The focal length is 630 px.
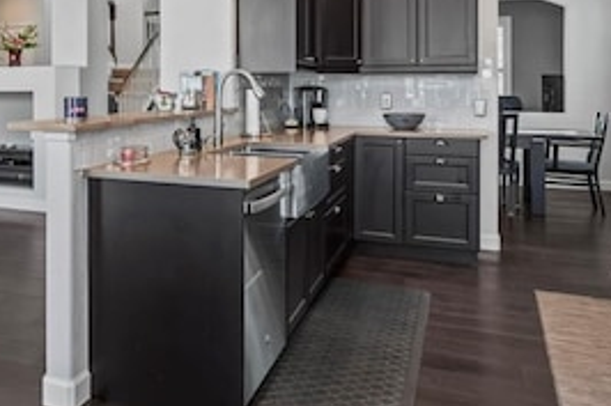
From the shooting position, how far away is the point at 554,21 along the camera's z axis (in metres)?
9.07

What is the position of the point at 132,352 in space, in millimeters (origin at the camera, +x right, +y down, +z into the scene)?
(-695, 586, 2514)

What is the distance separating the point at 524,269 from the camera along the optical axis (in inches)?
198

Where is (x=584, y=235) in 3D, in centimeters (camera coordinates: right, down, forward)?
(227, 20, 627)

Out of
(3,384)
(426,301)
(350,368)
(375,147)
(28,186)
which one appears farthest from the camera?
(28,186)

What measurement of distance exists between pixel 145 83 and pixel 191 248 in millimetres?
5577

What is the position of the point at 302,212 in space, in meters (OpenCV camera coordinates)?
(-0.04, 0.03, 3.22)

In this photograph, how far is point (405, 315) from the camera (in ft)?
12.7

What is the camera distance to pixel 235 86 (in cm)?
445

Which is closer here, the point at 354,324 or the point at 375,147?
the point at 354,324

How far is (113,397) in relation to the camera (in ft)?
8.40

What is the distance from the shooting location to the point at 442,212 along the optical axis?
5061 mm

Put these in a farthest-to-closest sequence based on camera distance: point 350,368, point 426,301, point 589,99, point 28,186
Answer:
point 589,99
point 28,186
point 426,301
point 350,368

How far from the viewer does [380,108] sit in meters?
5.70

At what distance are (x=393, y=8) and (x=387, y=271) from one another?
2.08 meters

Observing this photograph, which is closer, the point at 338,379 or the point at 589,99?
the point at 338,379

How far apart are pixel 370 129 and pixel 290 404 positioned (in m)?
3.12

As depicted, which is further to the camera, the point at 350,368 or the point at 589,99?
the point at 589,99

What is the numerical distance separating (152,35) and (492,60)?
5.36 metres

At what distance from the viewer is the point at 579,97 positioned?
9074 mm

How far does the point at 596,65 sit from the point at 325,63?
5.24 meters

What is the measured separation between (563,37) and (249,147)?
257 inches

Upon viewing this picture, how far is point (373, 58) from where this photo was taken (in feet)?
17.4
